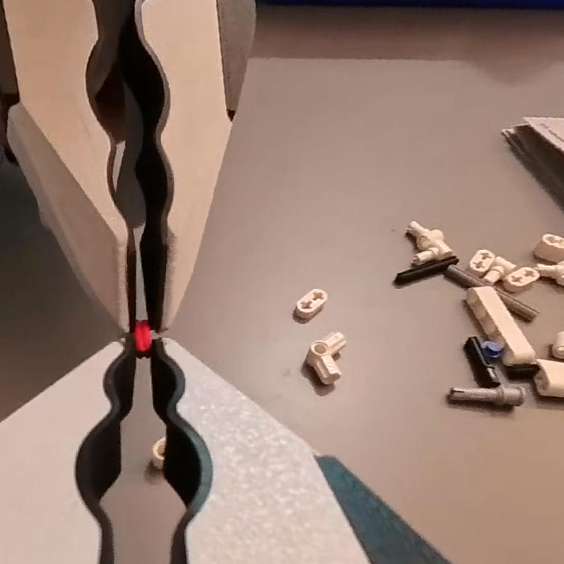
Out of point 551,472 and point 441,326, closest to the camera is point 551,472.
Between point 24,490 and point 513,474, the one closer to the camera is point 24,490.
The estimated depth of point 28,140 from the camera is 14.6 cm.
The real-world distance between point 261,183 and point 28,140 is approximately 16.7 cm.
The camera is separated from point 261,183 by 30.6 cm.
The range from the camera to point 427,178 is 33.2 cm.
